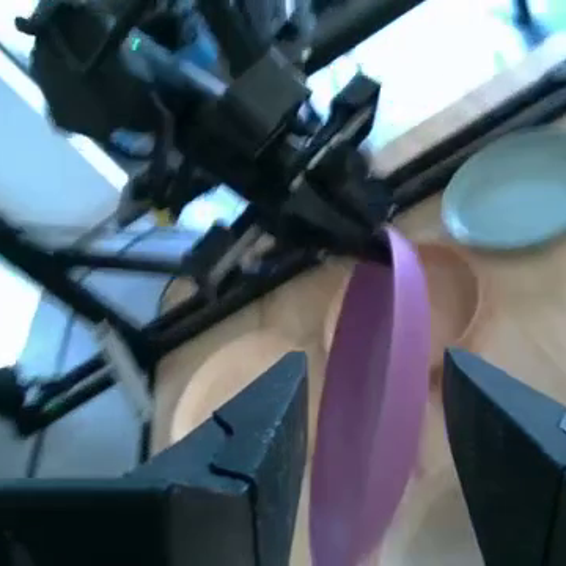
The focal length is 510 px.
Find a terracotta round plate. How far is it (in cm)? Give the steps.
Location: (239, 362)
Edge pixels: (174, 414), (275, 333)
Size in pixels = sqrt((275 - 174)^2 + (414 - 333)^2) = 129 px
True size: about 16.3 cm
Distance = focal length * true size / size in pixels = 510 * 16.3 / 129 = 64.4 cm
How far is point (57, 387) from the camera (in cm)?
83.4
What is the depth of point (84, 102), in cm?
26.9
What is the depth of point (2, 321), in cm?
294.9
